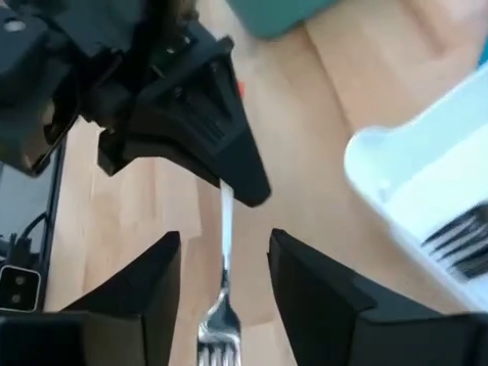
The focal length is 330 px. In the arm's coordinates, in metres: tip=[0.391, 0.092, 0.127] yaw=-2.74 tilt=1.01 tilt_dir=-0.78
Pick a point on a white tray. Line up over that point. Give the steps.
White tray: pixel (430, 167)
Spot straight below the gripper: (324, 308)
Gap right in the image ≈ 0.081 m
Gap up in the image ≈ 0.076 m
Image right, in the arm's axes = (cos(yaw), sin(yaw)) = (cos(-2.74), sin(-2.74)) = (-0.920, -0.391)
Image up, in the arm's axes = (-sin(yaw), cos(yaw)) = (0.391, -0.920)
Move = gap right * image right + gap up * image up = 0.081 * (-0.920, -0.391) + 0.076 * (0.391, -0.920) = (-0.045, -0.102) m
New position = tip + move = (0.391, 0.092) + (-0.045, -0.102) = (0.346, -0.010) m
Distance to move = sqrt((-0.045)^2 + (-0.102)^2) = 0.111 m
Lined up to begin with (within 0.02 m)? 0.111 >= 0.02, so no
